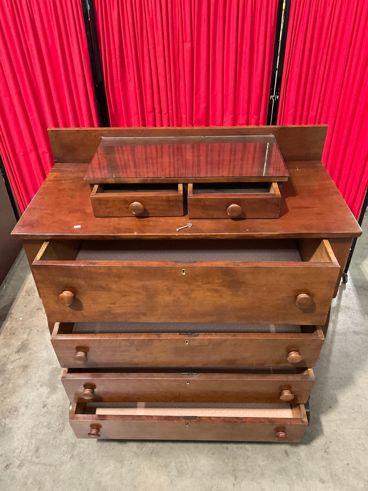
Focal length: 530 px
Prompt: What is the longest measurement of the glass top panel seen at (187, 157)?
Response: I'd put the glass top panel seen at (187, 157) at 0.661 m.

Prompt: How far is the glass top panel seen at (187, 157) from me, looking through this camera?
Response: Around 1.860 m.

